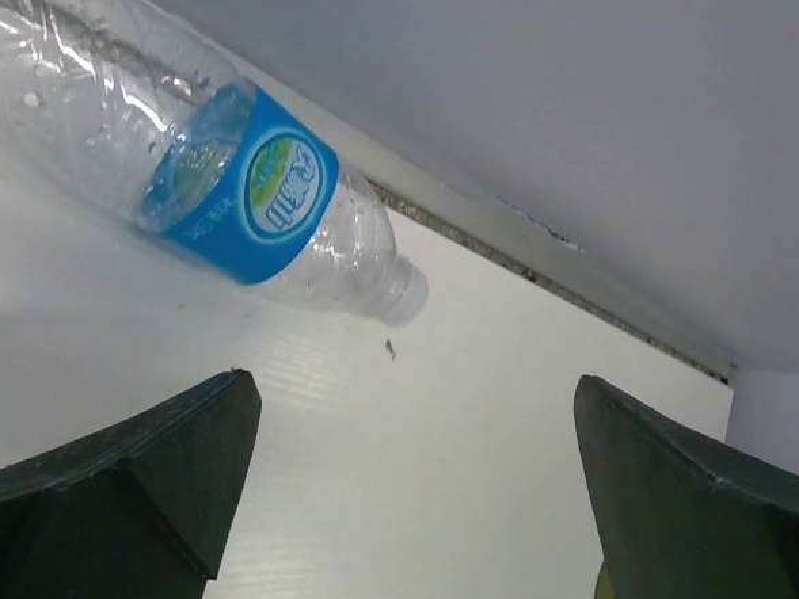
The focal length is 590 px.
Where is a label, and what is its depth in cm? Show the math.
Position in the image: (254, 187)
Endpoints: (199, 256), (290, 116)
Size in the image = √((290 − 199)² + (256 − 116)²) = 167 px
Physical size ≈ 5.7 cm
Depth = focal length × physical size / size in the image = 590 × 5.7 / 167 = 20.1 cm
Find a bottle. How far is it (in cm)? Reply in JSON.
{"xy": [63, 68], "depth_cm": 19.8}
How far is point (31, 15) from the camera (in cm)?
19.0
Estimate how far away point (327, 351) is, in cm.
29.1
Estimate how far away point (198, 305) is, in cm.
24.2
